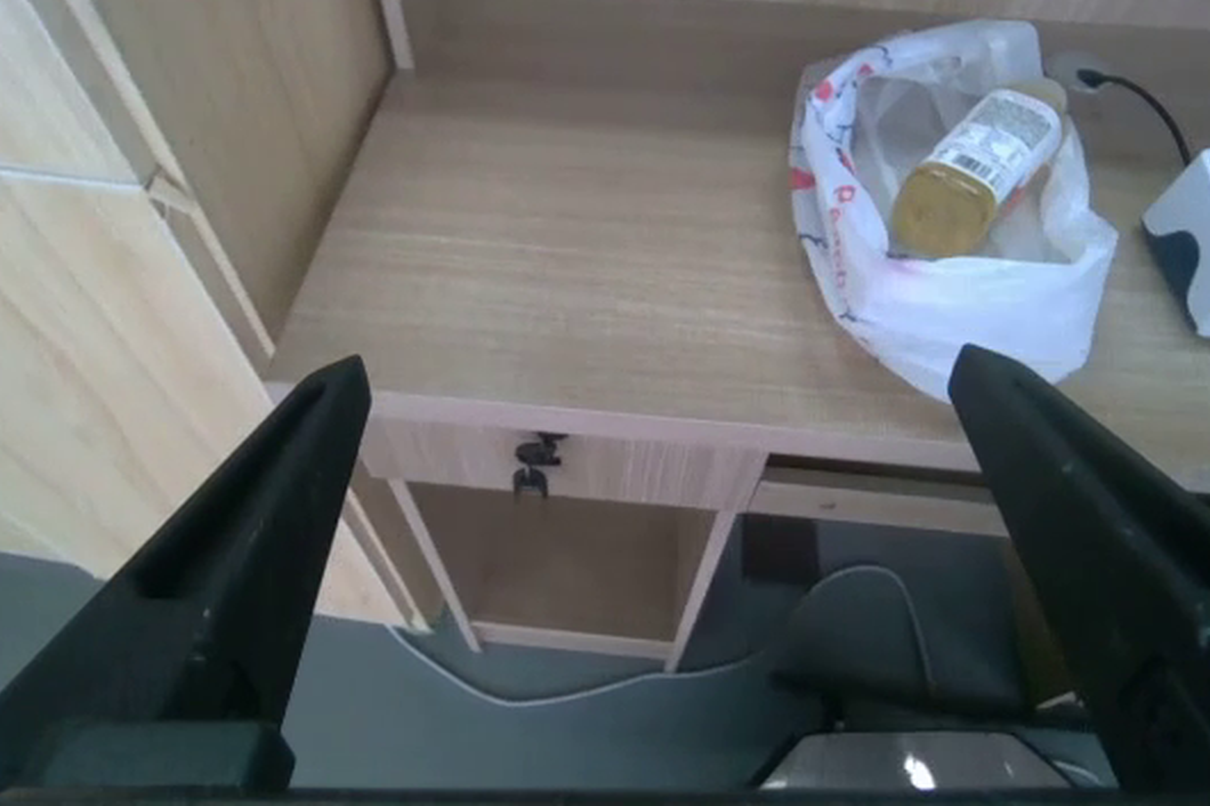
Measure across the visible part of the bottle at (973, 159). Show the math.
Real size ~ 5.6 cm
Edges: (947, 137), (1012, 191)
Apparent size = sqrt((1012 - 947)**2 + (191 - 137)**2) = 85 px
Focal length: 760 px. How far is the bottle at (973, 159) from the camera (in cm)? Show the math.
Distance from the camera = focal length * real size / apparent size = 760 * 5.6 / 85 = 50.1 cm
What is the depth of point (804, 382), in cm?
47.0
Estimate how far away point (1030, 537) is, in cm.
10.9
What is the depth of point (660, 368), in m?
0.473
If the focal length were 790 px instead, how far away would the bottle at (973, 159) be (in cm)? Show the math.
Distance from the camera = focal length * real size / apparent size = 790 * 5.6 / 85 = 52.0 cm
